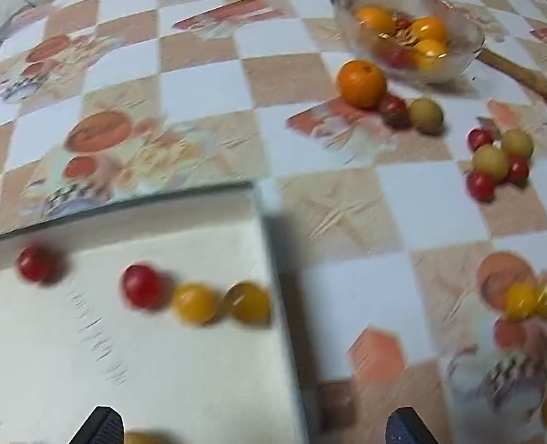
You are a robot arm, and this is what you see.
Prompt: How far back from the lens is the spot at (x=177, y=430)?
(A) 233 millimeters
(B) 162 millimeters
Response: B

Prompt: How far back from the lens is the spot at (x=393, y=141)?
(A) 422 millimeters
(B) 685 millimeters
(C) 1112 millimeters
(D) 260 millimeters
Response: D

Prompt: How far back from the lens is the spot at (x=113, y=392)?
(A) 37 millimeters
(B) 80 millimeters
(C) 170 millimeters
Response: C

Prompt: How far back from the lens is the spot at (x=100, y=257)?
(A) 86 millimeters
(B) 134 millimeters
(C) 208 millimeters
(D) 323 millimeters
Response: C

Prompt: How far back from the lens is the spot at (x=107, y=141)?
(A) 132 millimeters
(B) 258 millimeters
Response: B

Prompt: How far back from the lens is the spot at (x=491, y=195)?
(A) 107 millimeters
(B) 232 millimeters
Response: B

